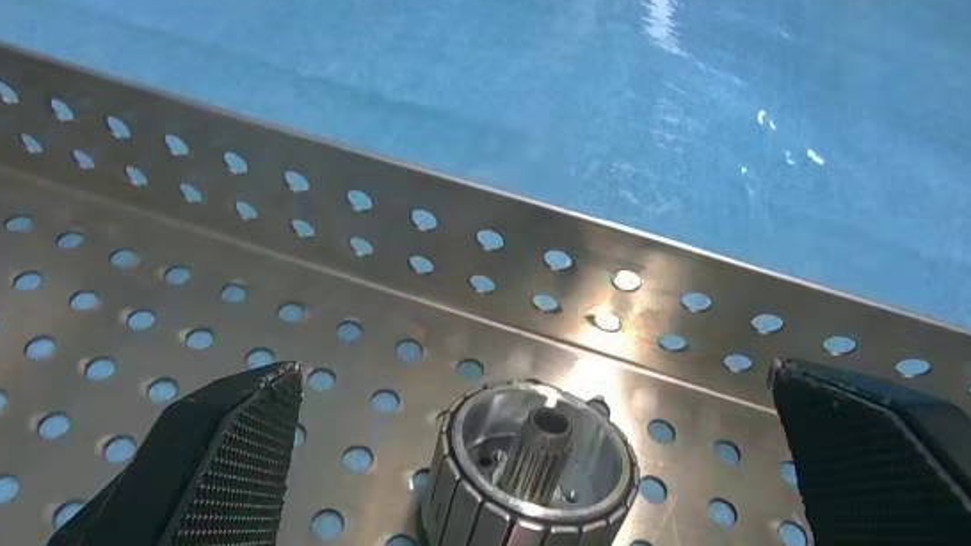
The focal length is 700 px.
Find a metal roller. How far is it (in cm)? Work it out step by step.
Location: (532, 489)
Edges: (432, 471), (624, 519)
Apparent span = √((624 − 432)² + (519 − 471)²) = 198 px
Real span ≈ 3.1 cm
Depth = focal length × real span ÷ apparent span = 700 × 3.1 ÷ 198 = 11.0 cm
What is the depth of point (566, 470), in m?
0.11
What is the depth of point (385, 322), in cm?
15.9
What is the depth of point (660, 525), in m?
0.13
